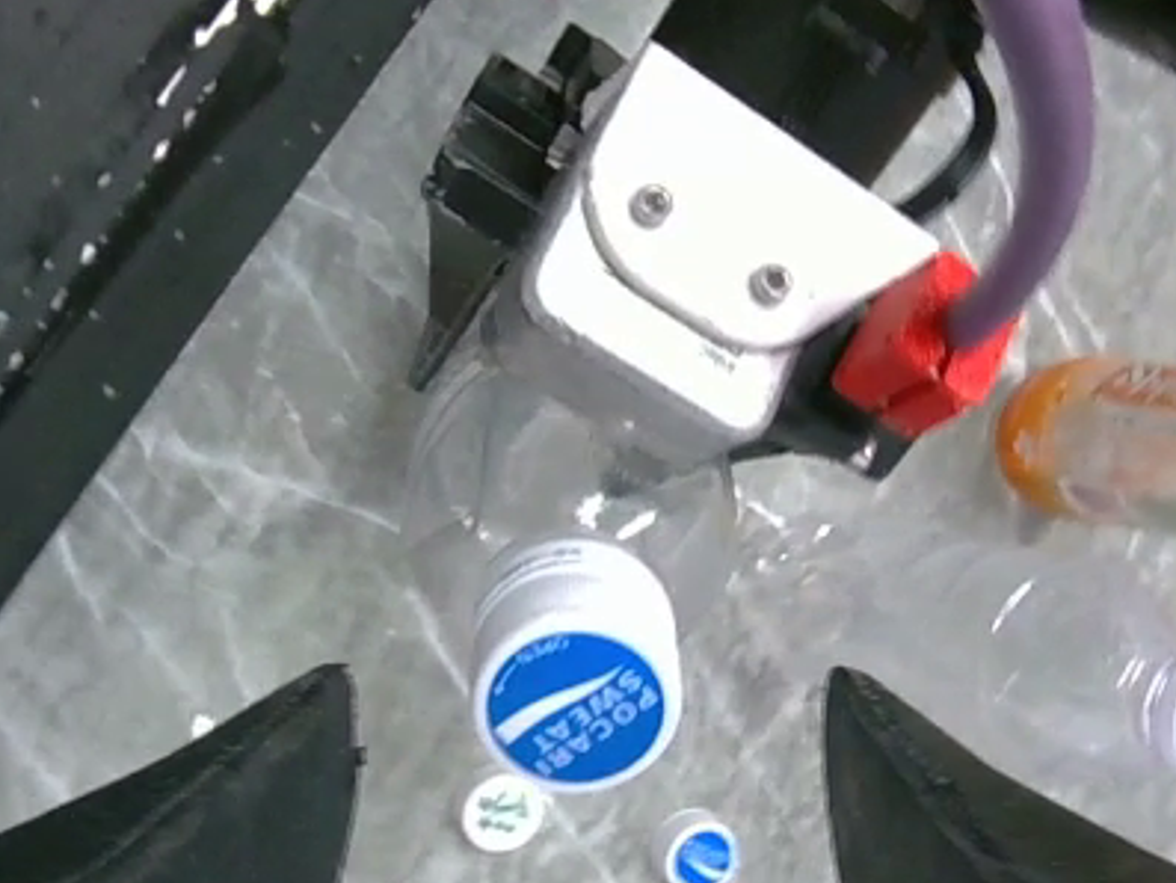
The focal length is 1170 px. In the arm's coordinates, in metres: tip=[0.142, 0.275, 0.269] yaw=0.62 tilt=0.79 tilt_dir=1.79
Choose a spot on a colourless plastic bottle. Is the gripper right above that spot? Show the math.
Colourless plastic bottle: pixel (567, 558)
Where the gripper would land: (558, 676)
Error right in the image ≈ 0.006 m
Error up in the image ≈ 0.013 m
Image right, in the arm's axes = (cos(yaw), sin(yaw)) = (cos(0.62), sin(0.62)) = (0.814, 0.581)
Image up, in the arm's axes = (-sin(yaw), cos(yaw)) = (-0.581, 0.814)
Move = error right · image right + error up · image up = 0.006 · (0.814, 0.581) + 0.013 · (-0.581, 0.814) = (-0.003, 0.014) m
New position = tip + move = (0.142, 0.275) + (-0.003, 0.014) = (0.139, 0.289) m
Length of the move = √((-0.003)² + 0.014²) = 0.014 m
Lined up (within 0.02 m)? 0.014 < 0.02, so yes
